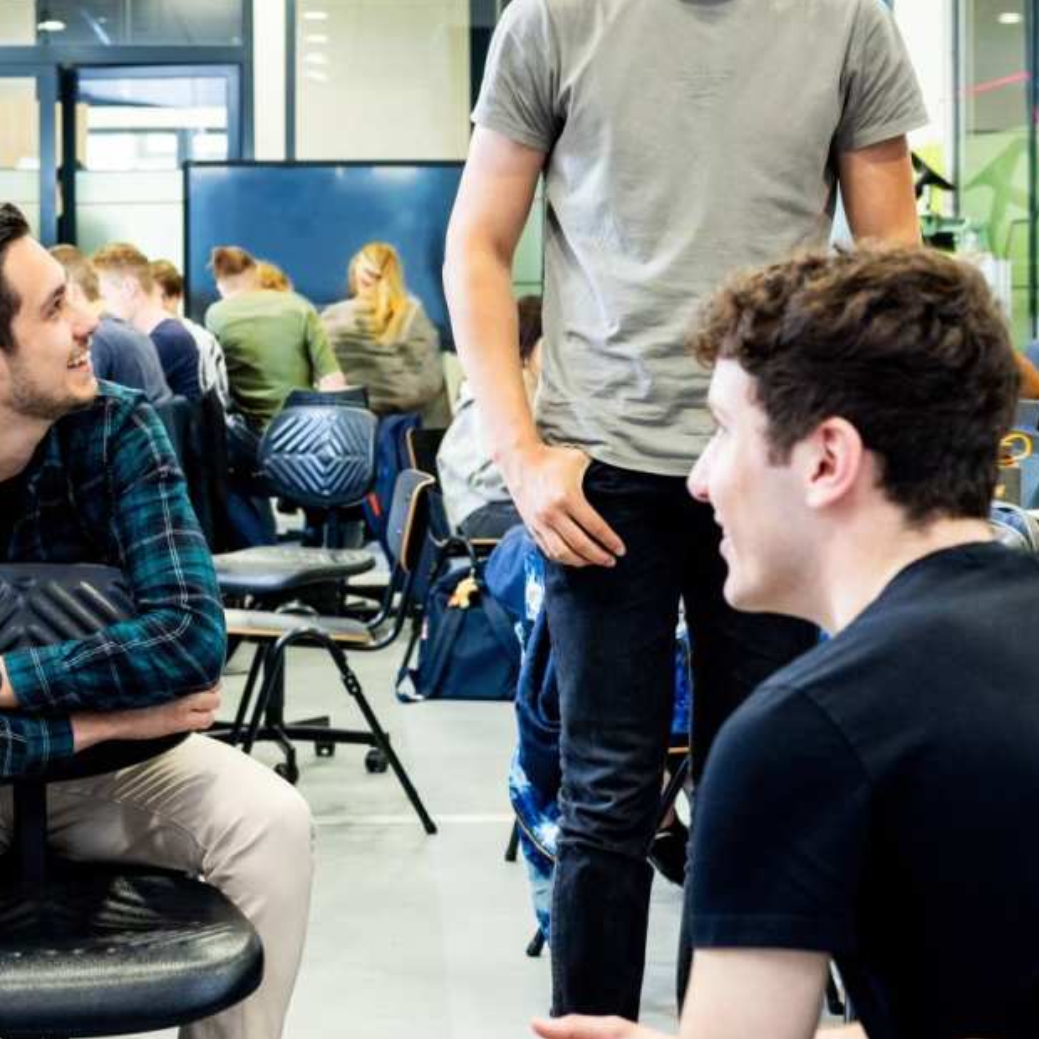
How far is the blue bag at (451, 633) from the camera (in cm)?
504.3
